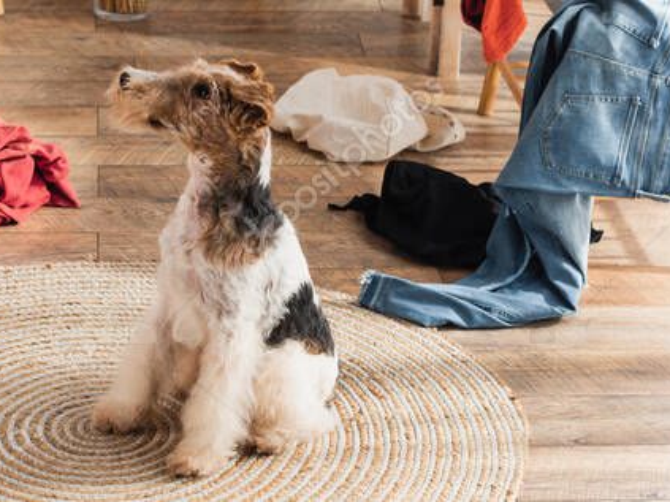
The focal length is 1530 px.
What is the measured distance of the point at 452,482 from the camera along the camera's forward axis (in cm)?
216

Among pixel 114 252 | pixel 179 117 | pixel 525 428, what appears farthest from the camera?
pixel 114 252

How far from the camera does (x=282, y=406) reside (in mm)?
2097

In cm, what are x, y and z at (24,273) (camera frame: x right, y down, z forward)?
(-56, 4, 272)

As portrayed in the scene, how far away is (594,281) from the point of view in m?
2.81

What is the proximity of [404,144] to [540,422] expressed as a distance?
1051 millimetres

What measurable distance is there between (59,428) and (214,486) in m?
0.29

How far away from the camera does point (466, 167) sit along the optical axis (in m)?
3.24

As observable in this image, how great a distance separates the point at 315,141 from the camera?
3262mm

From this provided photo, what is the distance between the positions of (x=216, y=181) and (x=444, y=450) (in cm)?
58

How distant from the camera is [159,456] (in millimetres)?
2174

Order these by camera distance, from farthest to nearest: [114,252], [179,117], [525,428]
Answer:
[114,252] > [525,428] > [179,117]

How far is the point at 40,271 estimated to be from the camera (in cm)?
273

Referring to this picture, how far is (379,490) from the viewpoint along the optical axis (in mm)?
2129

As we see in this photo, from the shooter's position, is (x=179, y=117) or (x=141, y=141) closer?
(x=179, y=117)

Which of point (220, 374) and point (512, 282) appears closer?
point (220, 374)

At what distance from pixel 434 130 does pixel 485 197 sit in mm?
421

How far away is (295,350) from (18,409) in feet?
1.64

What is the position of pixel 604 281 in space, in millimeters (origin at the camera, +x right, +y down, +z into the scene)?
(488, 55, 2810)

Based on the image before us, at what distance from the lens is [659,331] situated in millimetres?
2635

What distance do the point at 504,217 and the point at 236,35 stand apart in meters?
1.47

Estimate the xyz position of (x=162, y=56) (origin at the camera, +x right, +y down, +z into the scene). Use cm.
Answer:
(-43, -49, 381)

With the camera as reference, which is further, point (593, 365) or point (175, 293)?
point (593, 365)
